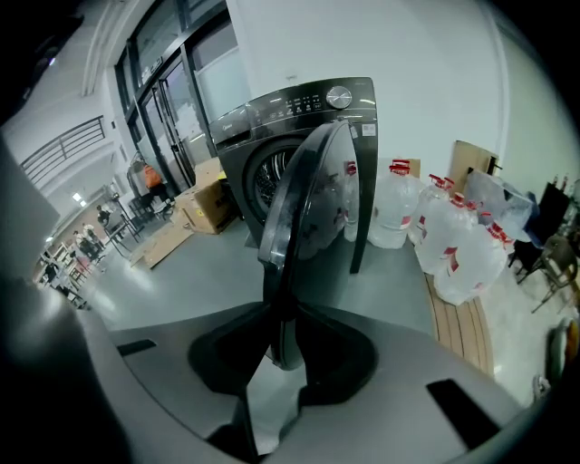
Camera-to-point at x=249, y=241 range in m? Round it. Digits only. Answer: 1.08
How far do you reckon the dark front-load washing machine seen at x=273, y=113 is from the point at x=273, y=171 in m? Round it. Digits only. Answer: 0.21
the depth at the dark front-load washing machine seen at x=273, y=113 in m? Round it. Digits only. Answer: 0.32
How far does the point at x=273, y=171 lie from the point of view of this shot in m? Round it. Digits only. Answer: 0.50
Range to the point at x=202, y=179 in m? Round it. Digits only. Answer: 1.34
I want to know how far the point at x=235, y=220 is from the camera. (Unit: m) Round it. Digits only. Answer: 1.45
